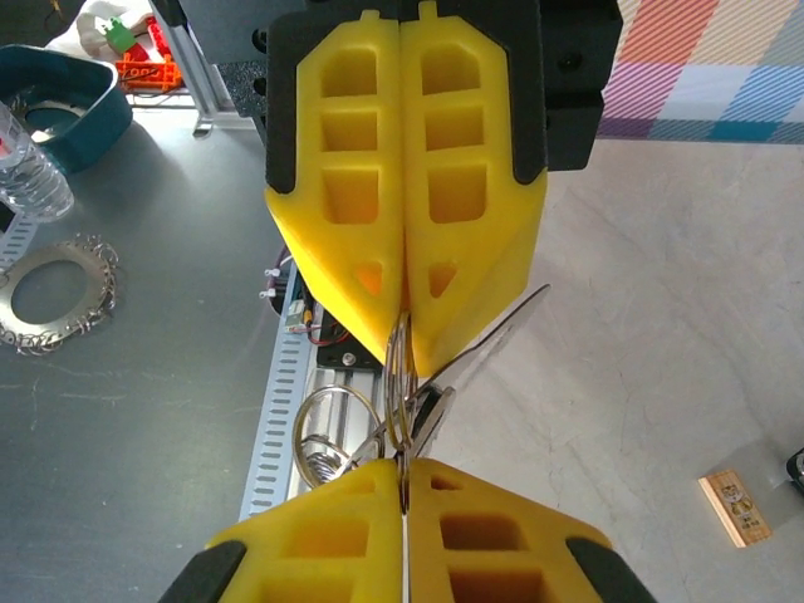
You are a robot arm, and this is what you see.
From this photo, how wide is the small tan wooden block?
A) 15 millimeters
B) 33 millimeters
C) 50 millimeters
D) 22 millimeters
B
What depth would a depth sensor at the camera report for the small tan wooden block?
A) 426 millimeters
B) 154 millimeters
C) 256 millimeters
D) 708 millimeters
A
